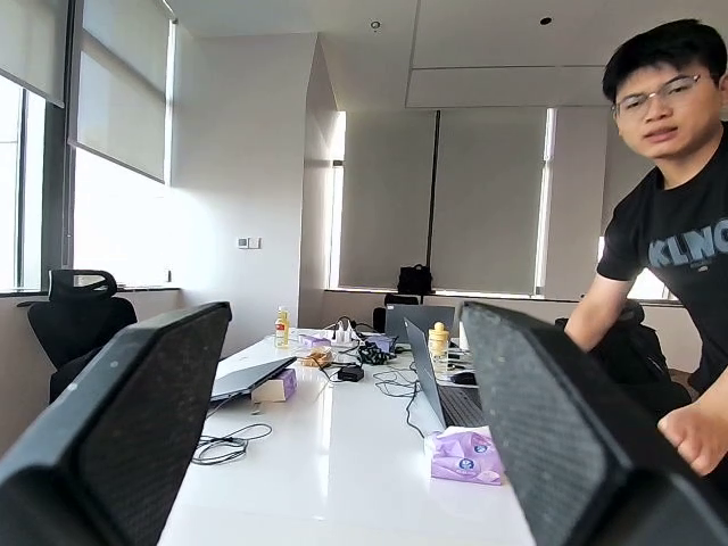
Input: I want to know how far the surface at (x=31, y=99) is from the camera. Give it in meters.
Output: 1.586 meters
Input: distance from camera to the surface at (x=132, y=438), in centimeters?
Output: 6.3 centimeters
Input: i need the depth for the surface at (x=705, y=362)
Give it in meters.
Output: 0.698 meters
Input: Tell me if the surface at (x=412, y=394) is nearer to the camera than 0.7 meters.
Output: No
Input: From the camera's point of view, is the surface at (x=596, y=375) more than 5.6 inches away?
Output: No
